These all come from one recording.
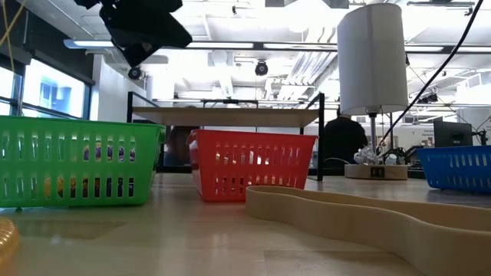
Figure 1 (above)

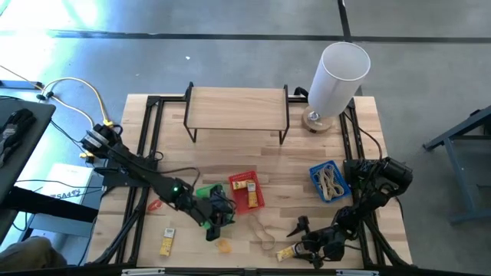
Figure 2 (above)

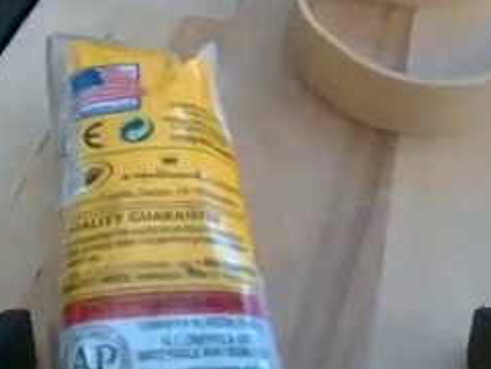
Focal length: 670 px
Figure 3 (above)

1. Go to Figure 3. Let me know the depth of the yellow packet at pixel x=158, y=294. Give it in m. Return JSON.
{"answer_m": 0.092}
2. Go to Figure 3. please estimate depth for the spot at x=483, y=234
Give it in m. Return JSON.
{"answer_m": 0.129}
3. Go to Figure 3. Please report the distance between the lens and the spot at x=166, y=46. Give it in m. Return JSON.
{"answer_m": 0.160}
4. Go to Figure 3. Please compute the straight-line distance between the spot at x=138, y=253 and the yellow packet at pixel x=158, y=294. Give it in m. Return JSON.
{"answer_m": 0.007}
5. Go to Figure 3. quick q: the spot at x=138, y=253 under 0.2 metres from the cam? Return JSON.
{"answer": true}
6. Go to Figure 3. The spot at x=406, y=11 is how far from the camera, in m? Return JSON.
{"answer_m": 0.174}
